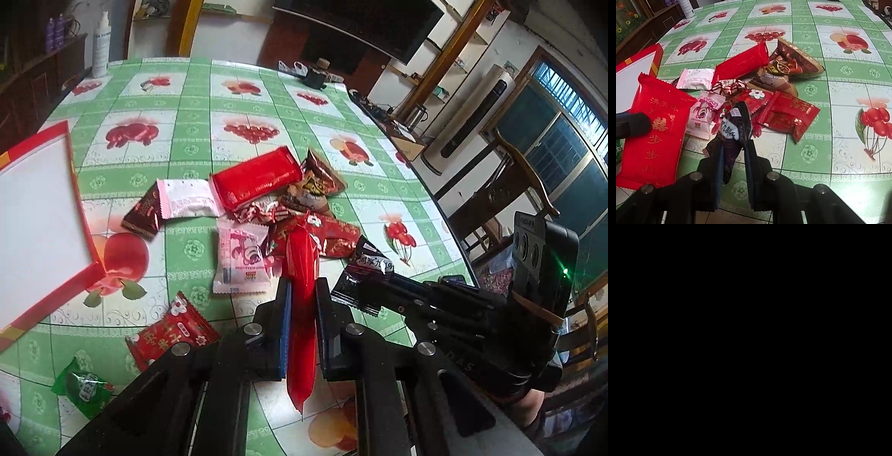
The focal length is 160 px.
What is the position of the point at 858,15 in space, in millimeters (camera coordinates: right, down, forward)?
(326, -276, 346)

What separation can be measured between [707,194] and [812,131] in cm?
15.6

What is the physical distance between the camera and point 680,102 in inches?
5.49

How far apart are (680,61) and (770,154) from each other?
31.6 cm

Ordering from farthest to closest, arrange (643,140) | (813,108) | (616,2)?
1. (616,2)
2. (813,108)
3. (643,140)

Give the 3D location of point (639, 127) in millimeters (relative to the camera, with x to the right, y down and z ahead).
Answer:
(-90, 14, 105)

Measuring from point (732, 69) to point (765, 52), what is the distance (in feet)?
0.196

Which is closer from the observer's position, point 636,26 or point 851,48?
point 851,48

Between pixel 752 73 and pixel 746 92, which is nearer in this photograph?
pixel 746 92

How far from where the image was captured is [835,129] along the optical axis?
0.187 metres

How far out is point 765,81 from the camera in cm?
22.4

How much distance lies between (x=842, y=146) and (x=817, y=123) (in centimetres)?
4.5

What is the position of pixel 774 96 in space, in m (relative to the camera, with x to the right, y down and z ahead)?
(0.028, -0.020, 0.219)

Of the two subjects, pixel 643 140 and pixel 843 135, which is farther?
pixel 843 135

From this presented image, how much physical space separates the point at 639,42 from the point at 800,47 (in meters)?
1.294

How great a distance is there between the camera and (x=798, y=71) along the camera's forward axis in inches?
8.48

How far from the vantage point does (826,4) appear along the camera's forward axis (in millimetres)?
412

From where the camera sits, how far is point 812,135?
0.189 meters

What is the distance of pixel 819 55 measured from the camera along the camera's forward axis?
0.884 feet

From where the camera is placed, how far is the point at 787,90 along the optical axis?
217mm

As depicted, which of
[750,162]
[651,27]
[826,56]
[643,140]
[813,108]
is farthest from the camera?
[651,27]

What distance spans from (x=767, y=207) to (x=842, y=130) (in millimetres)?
155

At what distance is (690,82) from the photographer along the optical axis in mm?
262
